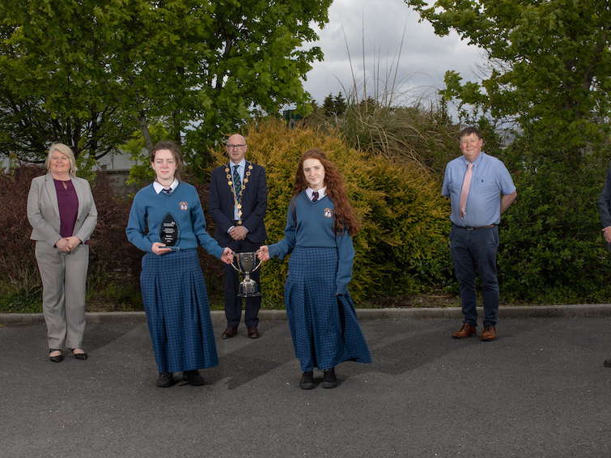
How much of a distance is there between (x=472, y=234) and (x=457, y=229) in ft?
0.67

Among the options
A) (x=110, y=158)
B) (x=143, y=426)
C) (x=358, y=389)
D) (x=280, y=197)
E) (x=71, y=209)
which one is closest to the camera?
(x=143, y=426)

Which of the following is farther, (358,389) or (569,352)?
(569,352)

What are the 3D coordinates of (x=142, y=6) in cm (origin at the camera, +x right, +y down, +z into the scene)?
(-261, -355, 962)

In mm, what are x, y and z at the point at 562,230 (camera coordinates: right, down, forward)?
(3333, 16, 8045)

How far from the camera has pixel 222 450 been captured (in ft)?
12.2

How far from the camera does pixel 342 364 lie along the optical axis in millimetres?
5535

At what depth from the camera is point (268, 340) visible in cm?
640

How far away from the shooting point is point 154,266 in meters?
4.78

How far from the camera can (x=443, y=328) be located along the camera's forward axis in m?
6.81

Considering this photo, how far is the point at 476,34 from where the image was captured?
10.5 meters

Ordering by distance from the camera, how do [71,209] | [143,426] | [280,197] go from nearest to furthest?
[143,426]
[71,209]
[280,197]

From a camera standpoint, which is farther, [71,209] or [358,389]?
[71,209]

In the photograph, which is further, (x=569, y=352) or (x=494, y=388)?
(x=569, y=352)

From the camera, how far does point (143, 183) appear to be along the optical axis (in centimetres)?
989

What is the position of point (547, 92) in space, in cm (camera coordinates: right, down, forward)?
(423, -239, 1081)

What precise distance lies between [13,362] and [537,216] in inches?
251

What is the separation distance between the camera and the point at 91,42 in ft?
33.0

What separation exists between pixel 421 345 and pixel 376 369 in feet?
2.97

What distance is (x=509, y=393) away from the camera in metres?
4.68

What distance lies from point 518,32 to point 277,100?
13.5 feet

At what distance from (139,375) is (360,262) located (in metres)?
3.44

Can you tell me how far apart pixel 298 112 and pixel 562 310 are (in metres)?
5.86
